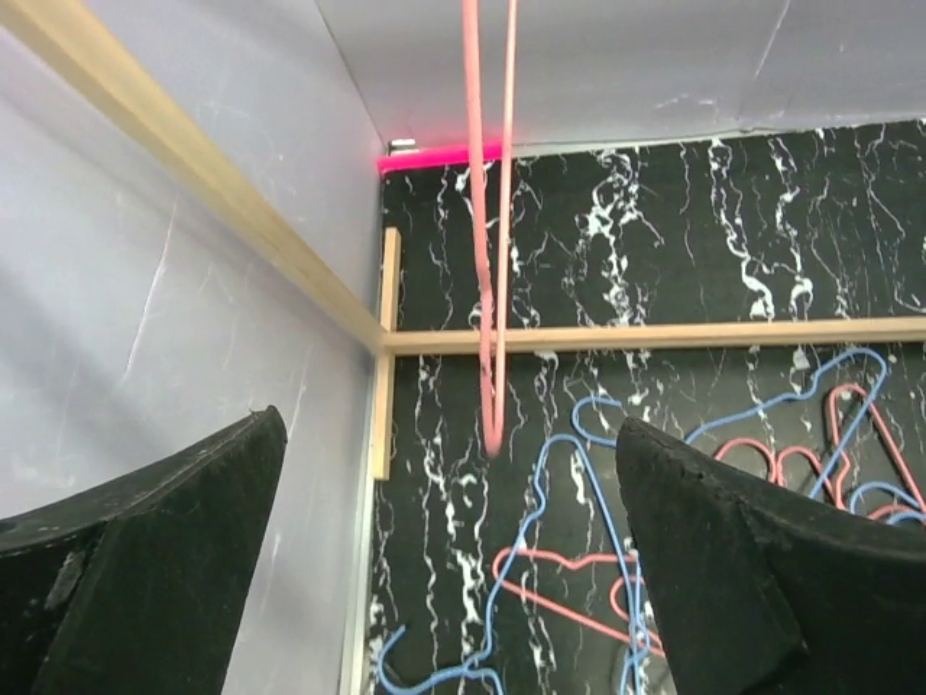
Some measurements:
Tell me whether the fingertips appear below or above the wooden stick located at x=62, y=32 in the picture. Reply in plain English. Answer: The fingertips appear below the wooden stick located at x=62, y=32 in the picture.
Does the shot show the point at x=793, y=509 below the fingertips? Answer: Yes.
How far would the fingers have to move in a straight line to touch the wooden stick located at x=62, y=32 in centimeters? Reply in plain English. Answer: I estimate 20.3 centimeters.
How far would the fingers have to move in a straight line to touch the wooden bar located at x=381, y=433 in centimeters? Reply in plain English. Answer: I estimate 43.5 centimeters.
